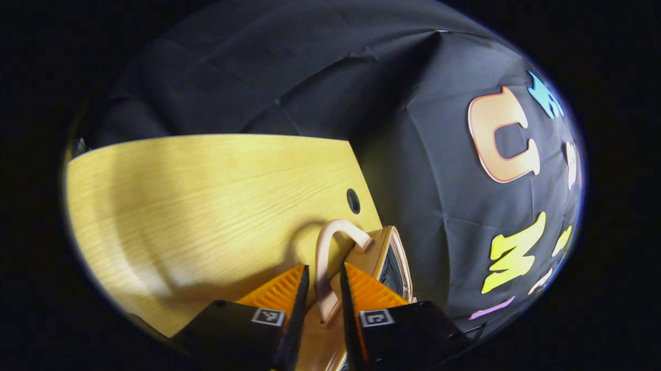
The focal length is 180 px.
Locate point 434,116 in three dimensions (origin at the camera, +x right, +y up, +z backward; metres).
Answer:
(0.244, 0.188, -0.321)

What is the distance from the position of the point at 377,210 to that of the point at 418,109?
0.323 m

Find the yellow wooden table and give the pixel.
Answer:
(203, 200)

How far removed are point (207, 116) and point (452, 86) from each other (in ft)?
2.169

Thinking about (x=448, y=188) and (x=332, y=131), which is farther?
(x=332, y=131)

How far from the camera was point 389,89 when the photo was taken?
345 millimetres

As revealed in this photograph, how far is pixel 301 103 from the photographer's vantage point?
429mm

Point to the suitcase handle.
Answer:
(328, 233)

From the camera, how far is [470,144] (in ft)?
0.995

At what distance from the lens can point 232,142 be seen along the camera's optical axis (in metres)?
0.138

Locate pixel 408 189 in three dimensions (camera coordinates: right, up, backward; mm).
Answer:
(196, -10, -400)

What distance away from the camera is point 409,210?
0.414 m

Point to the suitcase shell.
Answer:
(377,253)

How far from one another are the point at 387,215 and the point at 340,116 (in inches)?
13.00

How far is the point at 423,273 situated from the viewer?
17.13 inches

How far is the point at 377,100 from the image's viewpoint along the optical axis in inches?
14.56

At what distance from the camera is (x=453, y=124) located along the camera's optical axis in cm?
30.8

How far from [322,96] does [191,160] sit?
1.331ft

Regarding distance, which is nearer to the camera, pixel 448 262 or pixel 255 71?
pixel 255 71
